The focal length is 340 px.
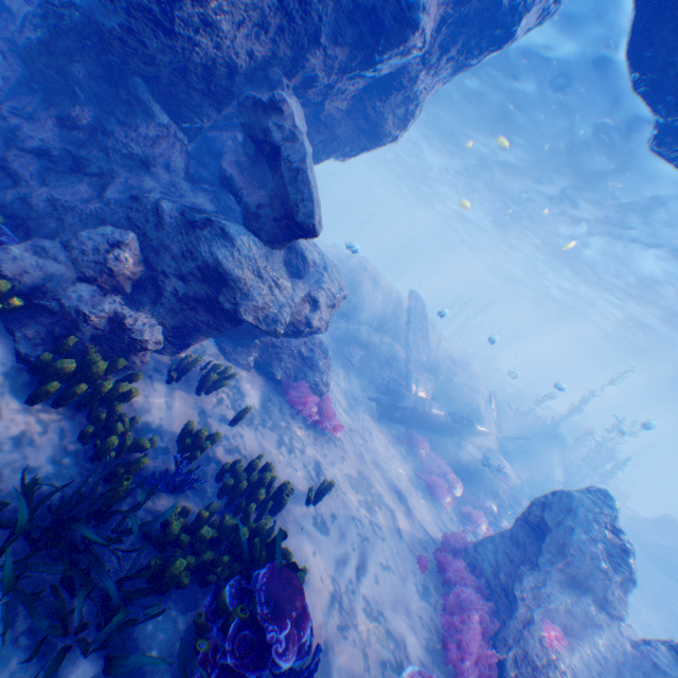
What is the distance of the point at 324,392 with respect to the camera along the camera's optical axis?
10062 millimetres

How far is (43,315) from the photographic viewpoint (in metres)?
4.46

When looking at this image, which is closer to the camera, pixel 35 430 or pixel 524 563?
pixel 35 430

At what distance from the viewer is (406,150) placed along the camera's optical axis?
3175 cm

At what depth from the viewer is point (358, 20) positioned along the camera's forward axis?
619cm

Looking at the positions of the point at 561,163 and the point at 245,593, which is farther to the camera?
the point at 561,163

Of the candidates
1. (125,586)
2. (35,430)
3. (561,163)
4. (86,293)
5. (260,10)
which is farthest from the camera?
(561,163)

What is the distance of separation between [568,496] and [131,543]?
28.0 feet

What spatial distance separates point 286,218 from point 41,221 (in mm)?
4003

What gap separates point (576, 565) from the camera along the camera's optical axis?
671 centimetres

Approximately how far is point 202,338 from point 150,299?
1.22 meters

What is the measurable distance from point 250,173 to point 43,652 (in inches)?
289

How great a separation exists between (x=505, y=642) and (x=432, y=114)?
25096 millimetres

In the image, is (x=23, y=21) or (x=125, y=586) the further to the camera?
(x=23, y=21)

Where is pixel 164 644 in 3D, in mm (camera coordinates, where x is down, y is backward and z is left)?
(3207, -3557, 1828)

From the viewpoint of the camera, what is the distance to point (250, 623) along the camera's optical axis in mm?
3725

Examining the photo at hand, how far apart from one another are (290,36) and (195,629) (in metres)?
8.87

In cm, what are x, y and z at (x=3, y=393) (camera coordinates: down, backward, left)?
(64, -396, 392)

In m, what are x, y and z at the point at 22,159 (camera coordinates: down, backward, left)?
(-3.00, -5.66, 5.28)

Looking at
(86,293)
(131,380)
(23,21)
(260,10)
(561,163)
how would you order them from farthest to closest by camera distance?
(561,163)
(23,21)
(260,10)
(131,380)
(86,293)

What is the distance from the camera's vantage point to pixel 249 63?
237 inches

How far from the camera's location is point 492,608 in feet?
23.0

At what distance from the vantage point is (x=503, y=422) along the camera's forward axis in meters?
22.1
